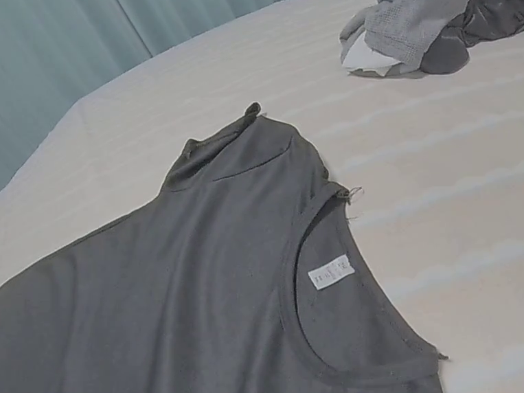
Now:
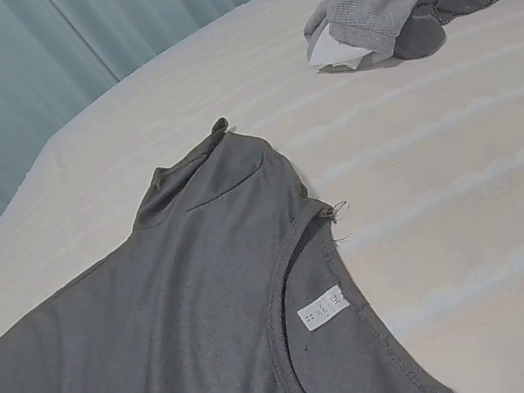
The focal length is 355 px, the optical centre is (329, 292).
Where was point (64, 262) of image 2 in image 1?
[85, 215]
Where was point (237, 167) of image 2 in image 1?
[266, 147]
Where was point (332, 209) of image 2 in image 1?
[348, 193]
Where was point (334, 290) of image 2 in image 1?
[342, 258]
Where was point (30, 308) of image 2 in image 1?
[46, 254]
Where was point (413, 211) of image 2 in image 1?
[418, 202]
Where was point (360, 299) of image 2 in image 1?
[363, 268]
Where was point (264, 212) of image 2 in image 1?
[287, 188]
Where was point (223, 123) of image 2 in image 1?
[256, 107]
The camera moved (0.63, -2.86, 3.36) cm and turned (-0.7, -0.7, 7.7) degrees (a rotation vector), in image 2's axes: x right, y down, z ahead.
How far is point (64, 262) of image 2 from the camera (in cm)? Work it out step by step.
In image 1: (85, 215)
Lens distortion: too large to triangulate
Estimated depth ~ 44.0 cm
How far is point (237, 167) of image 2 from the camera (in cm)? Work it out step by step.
In image 1: (266, 147)
Lens distortion: too large to triangulate
Estimated depth ~ 34.7 cm
